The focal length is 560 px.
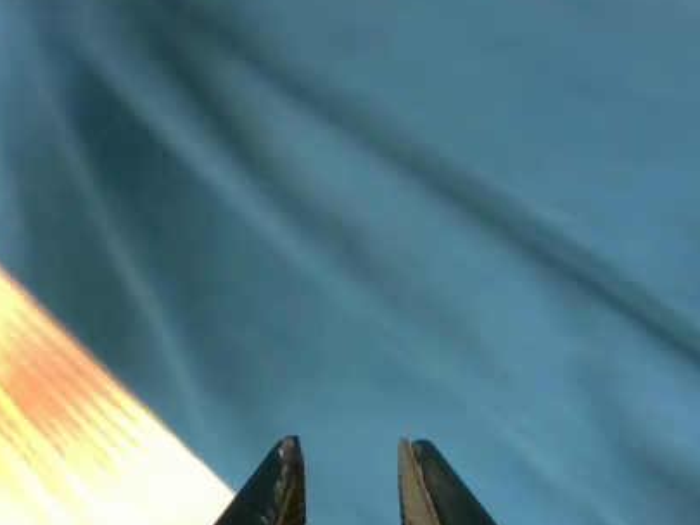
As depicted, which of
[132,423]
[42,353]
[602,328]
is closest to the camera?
[602,328]

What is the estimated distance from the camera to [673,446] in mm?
148

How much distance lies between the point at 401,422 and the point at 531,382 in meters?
0.045

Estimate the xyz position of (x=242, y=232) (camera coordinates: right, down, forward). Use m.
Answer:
(-0.040, -0.011, 0.210)

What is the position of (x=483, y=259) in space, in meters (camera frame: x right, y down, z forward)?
(0.040, -0.001, 0.169)

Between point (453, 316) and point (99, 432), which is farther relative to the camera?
point (99, 432)

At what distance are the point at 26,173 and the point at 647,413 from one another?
275mm

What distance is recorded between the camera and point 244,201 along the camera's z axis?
8.21 inches

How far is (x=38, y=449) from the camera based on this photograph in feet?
0.916

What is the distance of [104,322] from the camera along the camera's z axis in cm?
25.0

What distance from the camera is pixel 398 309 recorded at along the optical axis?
0.600 ft

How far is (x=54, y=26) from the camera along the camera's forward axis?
25.2cm

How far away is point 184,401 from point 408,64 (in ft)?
0.516

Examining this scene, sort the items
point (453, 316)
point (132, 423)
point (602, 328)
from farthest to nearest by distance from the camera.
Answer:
1. point (132, 423)
2. point (453, 316)
3. point (602, 328)

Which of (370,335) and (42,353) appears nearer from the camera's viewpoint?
(370,335)

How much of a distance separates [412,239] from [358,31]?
70mm

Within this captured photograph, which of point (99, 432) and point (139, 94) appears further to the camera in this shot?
point (99, 432)

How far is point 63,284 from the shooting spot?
26.2 centimetres

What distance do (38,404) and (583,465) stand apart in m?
0.249

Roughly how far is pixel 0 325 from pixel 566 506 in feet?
0.896

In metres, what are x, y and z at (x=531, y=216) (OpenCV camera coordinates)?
(0.053, -0.013, 0.161)

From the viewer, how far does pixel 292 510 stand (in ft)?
0.260

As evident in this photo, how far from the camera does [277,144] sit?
0.657 feet
